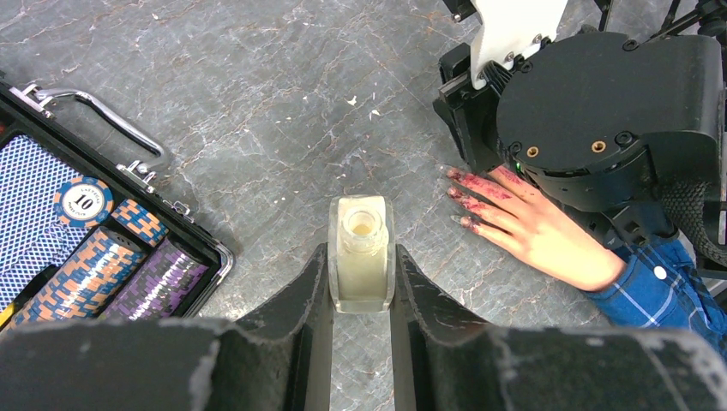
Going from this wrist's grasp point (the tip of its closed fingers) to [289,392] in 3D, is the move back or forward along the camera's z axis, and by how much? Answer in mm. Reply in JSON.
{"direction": "back", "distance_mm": 91}

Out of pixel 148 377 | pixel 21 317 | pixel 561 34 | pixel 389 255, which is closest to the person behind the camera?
pixel 148 377

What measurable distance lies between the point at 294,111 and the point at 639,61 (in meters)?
0.285

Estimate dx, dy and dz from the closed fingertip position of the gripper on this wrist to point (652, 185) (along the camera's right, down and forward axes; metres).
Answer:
(0.119, -0.027, 0.002)

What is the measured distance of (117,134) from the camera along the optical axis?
318 millimetres

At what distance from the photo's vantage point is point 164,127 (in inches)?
12.97

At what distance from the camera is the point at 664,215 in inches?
6.57

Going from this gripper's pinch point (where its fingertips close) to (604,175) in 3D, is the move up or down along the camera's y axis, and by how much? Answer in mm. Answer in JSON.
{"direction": "up", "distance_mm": 30}

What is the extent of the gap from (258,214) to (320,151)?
82 mm

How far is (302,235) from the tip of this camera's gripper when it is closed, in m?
0.199

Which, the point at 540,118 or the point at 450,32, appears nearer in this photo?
the point at 540,118

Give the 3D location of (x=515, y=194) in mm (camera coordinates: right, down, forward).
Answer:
(142, -11, 359)

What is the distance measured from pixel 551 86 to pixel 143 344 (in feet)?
0.497

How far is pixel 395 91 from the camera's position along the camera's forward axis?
37.7 cm

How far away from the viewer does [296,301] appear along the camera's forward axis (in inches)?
3.49

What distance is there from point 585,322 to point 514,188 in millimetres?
162

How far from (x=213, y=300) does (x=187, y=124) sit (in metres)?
0.159

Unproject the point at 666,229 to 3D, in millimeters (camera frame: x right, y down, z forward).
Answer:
(147, 12, 181)

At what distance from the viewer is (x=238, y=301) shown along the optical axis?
32.1 centimetres

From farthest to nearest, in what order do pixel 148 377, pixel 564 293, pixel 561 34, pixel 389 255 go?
1. pixel 561 34
2. pixel 564 293
3. pixel 389 255
4. pixel 148 377

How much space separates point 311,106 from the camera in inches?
14.09

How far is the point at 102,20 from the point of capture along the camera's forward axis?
0.332 meters

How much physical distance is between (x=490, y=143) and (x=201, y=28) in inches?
11.39

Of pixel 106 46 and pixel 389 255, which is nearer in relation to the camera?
pixel 389 255

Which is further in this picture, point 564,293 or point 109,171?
point 564,293

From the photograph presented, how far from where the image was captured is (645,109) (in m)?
0.118

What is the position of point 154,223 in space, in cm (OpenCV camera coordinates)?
(-16.2, 1.3, 27.8)
